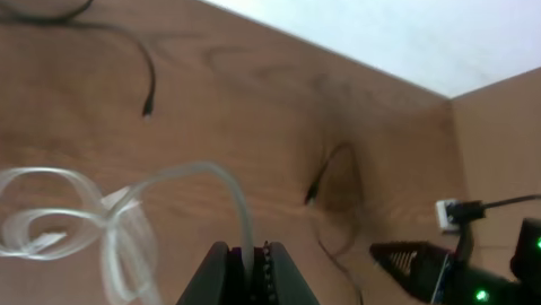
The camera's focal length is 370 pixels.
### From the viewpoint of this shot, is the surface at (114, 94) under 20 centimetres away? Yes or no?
No

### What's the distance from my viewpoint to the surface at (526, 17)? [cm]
70.8 centimetres

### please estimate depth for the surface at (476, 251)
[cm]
98.9 centimetres

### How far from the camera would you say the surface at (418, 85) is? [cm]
98.1 centimetres

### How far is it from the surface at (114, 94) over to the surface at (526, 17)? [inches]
29.7 inches

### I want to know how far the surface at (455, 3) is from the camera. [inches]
25.7 inches

